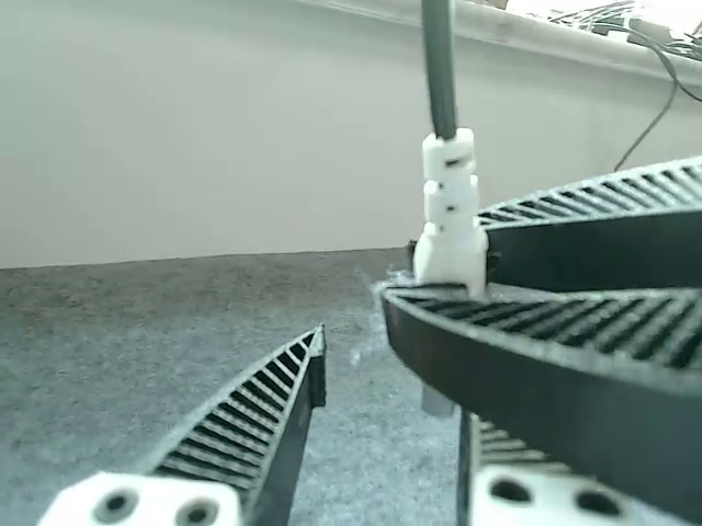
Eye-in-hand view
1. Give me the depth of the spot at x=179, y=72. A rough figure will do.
40 centimeters
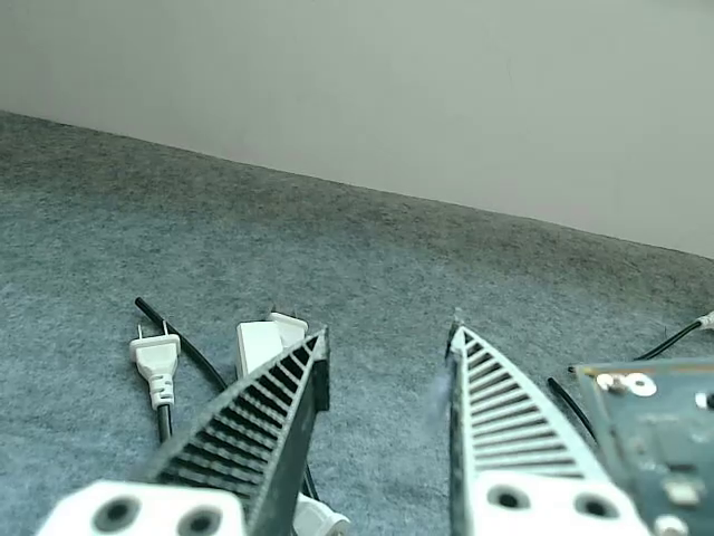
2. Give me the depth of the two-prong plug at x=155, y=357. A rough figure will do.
24 centimeters
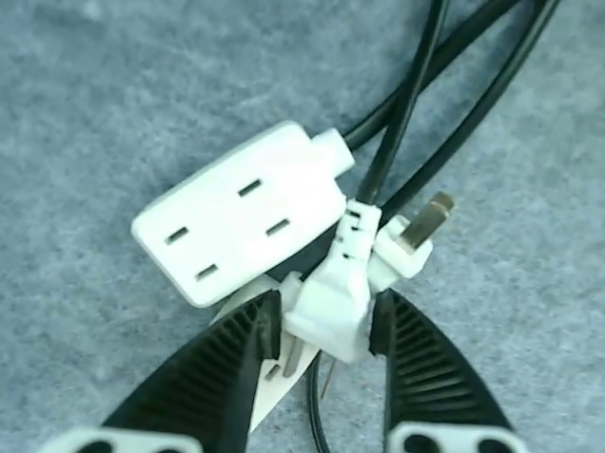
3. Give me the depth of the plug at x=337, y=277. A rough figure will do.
13 centimeters
